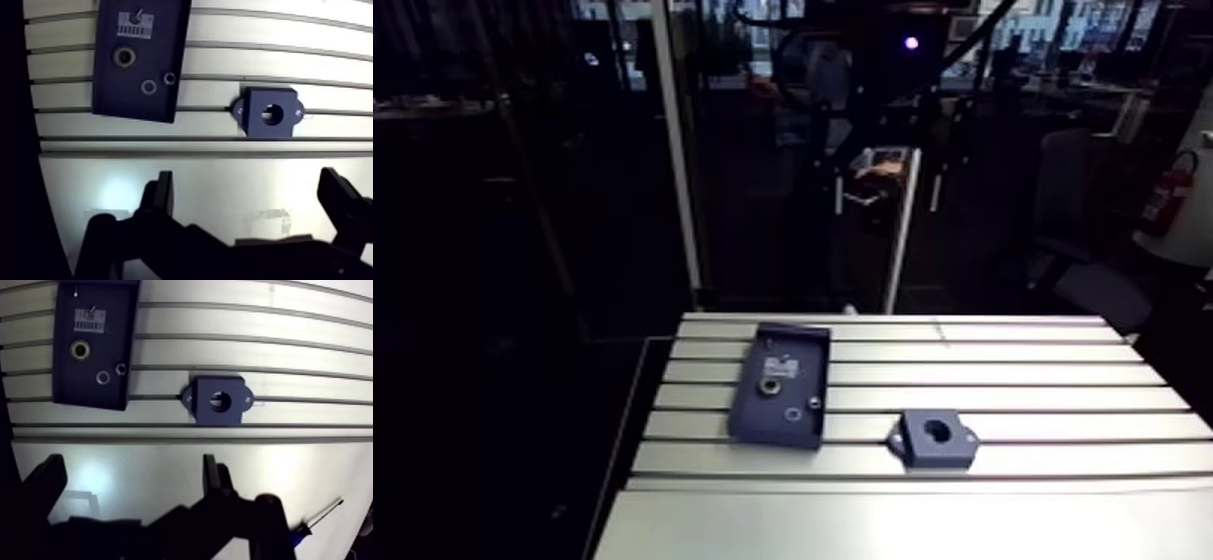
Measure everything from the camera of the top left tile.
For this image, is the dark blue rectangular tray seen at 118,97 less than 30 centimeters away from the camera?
no
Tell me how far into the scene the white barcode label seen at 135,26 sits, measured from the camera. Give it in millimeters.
409 millimeters
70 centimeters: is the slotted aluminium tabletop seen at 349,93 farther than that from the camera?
no
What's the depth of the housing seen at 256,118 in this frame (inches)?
17.7 inches
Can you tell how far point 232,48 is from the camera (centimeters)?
43.3 centimeters
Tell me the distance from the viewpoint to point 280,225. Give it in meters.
0.551 meters
